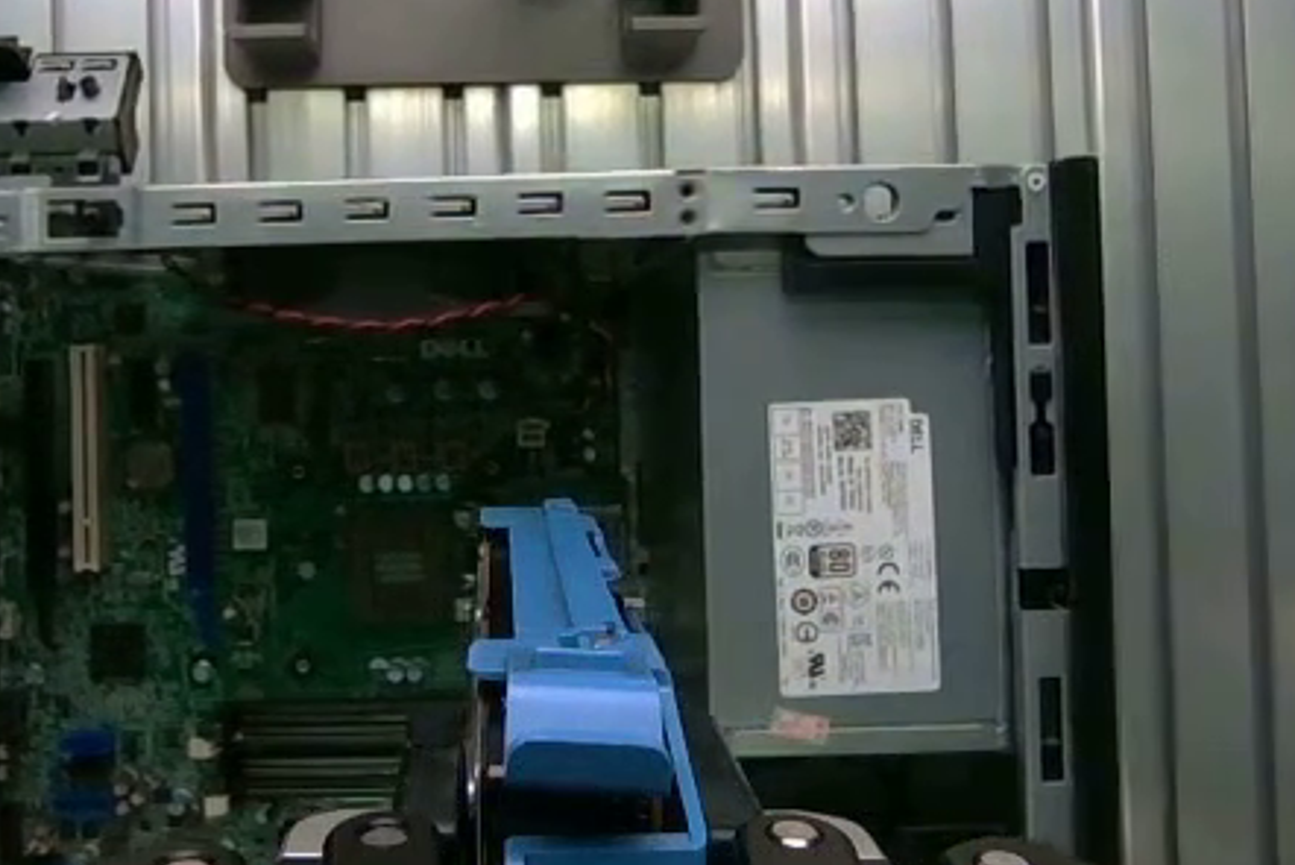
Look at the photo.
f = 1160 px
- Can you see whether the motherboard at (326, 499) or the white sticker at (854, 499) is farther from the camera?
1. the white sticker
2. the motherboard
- 2
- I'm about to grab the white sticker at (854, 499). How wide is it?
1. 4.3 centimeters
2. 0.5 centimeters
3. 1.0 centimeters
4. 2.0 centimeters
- 1
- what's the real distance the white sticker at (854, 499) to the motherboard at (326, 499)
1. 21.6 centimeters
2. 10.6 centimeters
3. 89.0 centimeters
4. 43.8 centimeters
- 1
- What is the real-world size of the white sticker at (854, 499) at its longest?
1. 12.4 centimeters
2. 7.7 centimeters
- 2
